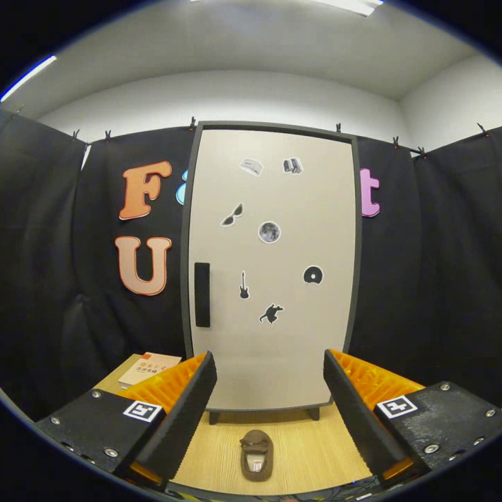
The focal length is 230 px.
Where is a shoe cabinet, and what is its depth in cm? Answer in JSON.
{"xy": [271, 265], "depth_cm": 44.1}
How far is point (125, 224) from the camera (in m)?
0.897
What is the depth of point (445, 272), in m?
0.880
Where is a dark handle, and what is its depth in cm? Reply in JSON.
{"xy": [202, 295], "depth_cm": 40.2}
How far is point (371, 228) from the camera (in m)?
1.090
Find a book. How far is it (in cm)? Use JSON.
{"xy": [150, 367], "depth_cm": 65.0}
